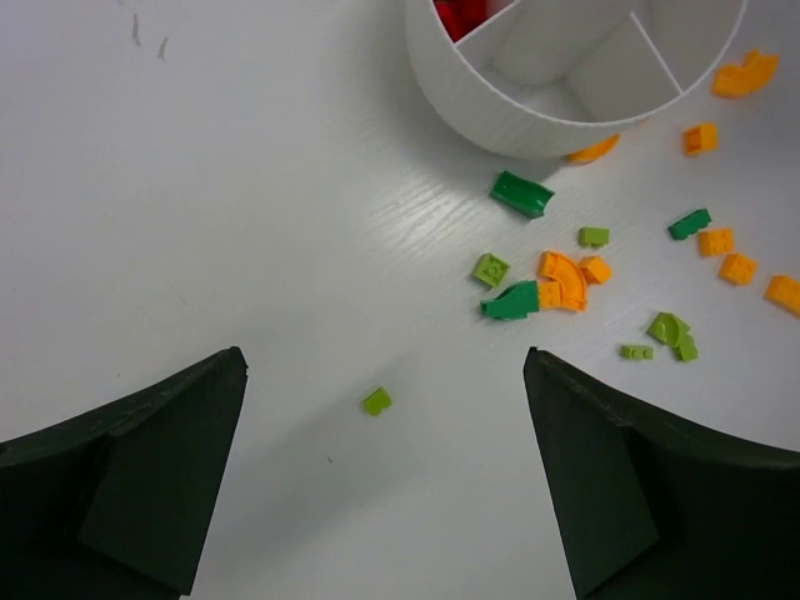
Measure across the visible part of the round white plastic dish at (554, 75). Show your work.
Real size ≈ 13.2 cm
Edge pixels: (418, 79), (703, 79)
Size in pixels = 703 - 418 = 285 px
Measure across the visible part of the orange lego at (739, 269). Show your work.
Real size ≈ 1.9 cm
Edge pixels: (724, 262), (752, 276)
Size in pixels = √((752 - 724)² + (276 - 262)²) = 31 px
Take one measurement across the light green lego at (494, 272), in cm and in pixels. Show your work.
Real size ≈ 1.9 cm
Edge pixels: (477, 262), (504, 278)
Size in pixels = √((504 - 477)² + (278 - 262)²) = 31 px
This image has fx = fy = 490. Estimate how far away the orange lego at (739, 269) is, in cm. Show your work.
Distance = focal length × real size / size in pixels = 490 × 1.9 / 31 = 30.0 cm
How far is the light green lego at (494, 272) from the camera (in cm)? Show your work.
Distance = focal length × real size / size in pixels = 490 × 1.9 / 31 = 30.0 cm
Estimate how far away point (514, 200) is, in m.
0.291
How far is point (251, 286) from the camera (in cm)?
28.9
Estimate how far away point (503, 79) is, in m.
0.278
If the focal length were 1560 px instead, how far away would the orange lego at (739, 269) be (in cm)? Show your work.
Distance = focal length × real size / size in pixels = 1560 × 1.9 / 31 = 95.6 cm
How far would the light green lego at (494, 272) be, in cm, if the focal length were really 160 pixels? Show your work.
Distance = focal length × real size / size in pixels = 160 × 1.9 / 31 = 9.8 cm
